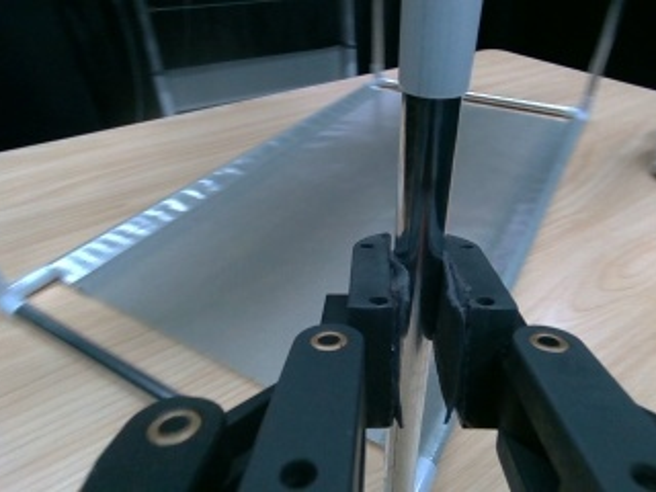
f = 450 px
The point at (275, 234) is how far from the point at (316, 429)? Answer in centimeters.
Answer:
About 27.8 cm
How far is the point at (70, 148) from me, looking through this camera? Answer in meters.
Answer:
About 0.471 m
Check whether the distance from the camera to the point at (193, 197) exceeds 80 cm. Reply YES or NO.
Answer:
NO
